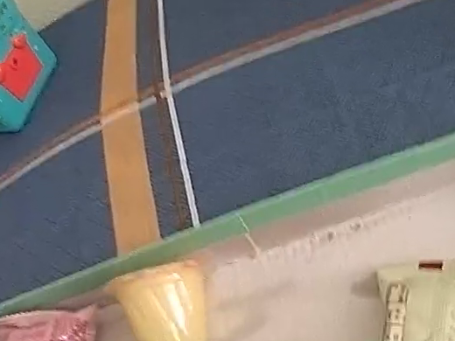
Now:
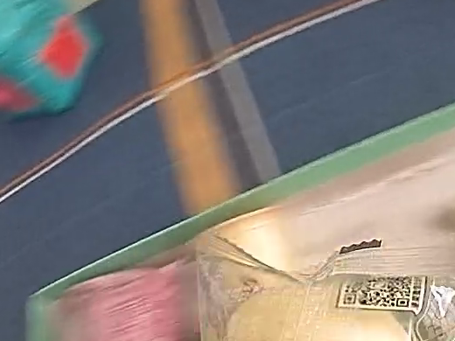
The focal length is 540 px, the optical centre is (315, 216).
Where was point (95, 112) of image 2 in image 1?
[42, 136]
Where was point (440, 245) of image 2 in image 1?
[358, 317]
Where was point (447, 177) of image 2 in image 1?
[378, 237]
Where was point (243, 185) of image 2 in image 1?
[168, 229]
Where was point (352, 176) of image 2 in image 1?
[273, 230]
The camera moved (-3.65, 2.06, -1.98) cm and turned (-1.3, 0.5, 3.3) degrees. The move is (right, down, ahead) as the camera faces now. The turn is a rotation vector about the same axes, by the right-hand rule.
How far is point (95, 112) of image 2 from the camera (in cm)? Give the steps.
In image 1: (42, 136)
Lens distortion: too large to triangulate
Depth by eye ≈ 33.3 cm
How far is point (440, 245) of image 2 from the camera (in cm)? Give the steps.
In image 1: (358, 317)
Lens distortion: small
Without the rotation = (358, 317) rotated by (1.3, -0.5, -3.3) degrees = (358, 302)
Shift in x = 358 - 440 = -82 px
Pixels from centre = 358 - 315 = 43 px
Depth = (focal length × move right - pixels from centre × move ahead) / shift = (540 × (-3.65) - 43 × (-1.98)) / (-82) = (-1971 - (-85.14)) / (-82) = -1885.86 / (-82) = 23.0 cm
